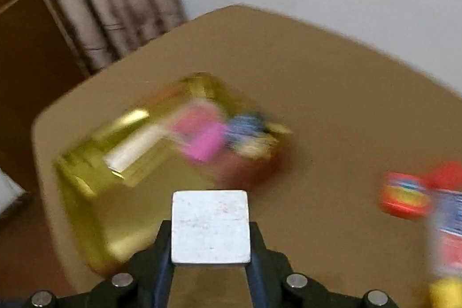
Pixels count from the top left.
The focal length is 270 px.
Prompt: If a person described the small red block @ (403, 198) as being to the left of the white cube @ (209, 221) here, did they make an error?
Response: yes

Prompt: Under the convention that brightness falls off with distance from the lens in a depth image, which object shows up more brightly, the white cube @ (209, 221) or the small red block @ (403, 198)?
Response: the white cube

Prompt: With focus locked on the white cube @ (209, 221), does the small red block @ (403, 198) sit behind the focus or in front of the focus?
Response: behind the focus

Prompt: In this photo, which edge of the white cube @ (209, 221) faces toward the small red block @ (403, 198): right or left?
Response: right

